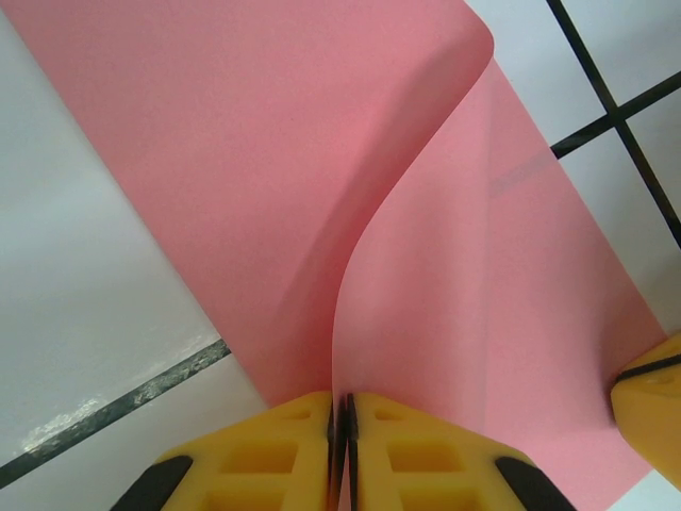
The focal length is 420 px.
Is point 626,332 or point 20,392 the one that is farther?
point 626,332

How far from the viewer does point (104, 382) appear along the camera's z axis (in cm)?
9.2

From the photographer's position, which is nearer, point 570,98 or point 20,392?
point 20,392

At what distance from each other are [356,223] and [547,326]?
0.056 meters

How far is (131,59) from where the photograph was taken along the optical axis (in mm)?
96

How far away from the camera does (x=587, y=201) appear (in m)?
0.111

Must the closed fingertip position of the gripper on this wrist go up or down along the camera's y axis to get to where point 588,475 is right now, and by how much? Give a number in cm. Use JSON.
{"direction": "down", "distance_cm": 2.2}

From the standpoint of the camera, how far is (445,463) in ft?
0.227

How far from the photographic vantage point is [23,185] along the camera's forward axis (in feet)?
0.300

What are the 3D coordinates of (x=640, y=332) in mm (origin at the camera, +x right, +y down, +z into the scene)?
(81, 20, 111)

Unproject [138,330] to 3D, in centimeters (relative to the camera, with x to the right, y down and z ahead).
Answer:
(-4.5, 1.6, 9.3)

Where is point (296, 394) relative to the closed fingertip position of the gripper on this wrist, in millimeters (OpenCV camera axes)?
(-11, -3, 3)

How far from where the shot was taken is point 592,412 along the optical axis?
10.8cm

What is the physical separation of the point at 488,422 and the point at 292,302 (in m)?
0.057

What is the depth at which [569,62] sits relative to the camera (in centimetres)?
11.2

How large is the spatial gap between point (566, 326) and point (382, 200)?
0.058 m

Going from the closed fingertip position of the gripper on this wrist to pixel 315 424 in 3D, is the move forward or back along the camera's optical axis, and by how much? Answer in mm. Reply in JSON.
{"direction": "back", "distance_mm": 19}

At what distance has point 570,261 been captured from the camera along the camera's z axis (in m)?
0.109

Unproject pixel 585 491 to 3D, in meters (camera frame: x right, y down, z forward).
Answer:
(0.064, 0.060, 0.107)

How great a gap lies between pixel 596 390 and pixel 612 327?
0.056 ft

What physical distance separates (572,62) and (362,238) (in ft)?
0.250

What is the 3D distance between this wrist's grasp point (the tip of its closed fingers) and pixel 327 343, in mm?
16

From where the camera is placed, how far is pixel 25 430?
0.292 ft

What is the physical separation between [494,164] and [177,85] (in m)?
0.080
